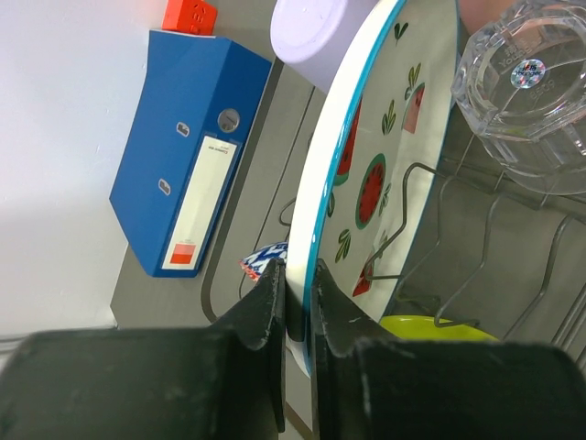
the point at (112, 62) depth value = 59 cm
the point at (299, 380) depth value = 37 cm
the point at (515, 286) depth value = 24 cm
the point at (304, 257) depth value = 11 cm
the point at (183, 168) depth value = 45 cm
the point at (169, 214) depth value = 46 cm
